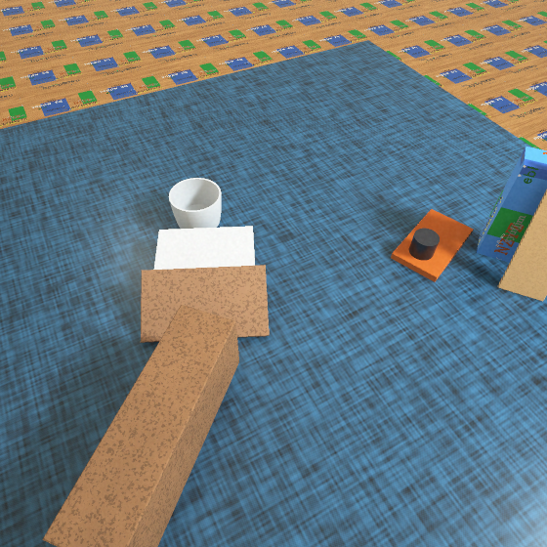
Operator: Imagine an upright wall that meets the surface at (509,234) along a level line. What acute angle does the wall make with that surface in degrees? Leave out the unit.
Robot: 0
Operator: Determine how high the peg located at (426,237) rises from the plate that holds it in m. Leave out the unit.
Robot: 0.023
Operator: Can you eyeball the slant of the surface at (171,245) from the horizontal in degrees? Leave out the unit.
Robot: 0
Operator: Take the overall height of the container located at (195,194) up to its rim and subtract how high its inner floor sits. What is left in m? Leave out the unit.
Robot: 0.036
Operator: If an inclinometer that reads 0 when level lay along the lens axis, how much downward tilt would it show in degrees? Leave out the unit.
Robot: 50
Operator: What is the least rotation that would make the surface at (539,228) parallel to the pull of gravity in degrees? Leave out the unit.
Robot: 18
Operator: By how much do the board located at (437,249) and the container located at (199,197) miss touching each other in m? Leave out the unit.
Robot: 0.201
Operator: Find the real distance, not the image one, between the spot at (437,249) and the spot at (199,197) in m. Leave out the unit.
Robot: 0.284
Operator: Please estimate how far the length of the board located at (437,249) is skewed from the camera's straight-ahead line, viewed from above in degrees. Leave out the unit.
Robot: 38
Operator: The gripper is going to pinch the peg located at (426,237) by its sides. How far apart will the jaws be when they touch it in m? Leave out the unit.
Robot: 0.027
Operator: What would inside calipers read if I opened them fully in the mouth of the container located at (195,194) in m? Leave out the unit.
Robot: 0.055
